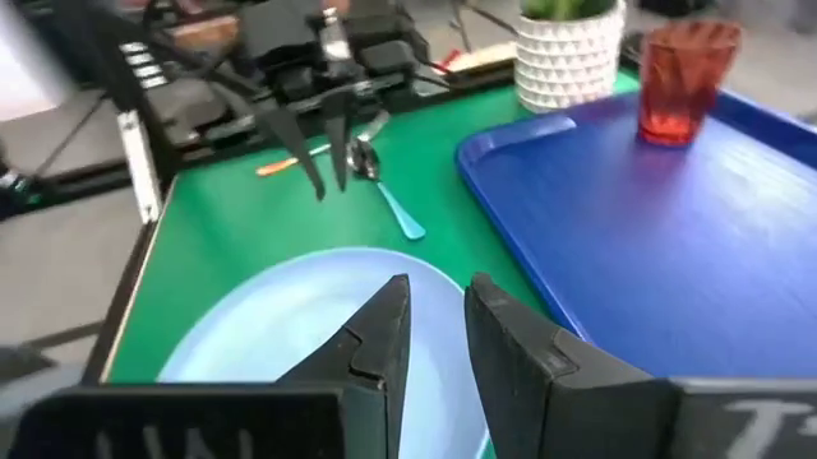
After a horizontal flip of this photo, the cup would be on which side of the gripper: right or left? left
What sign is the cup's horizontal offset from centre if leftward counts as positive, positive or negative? negative
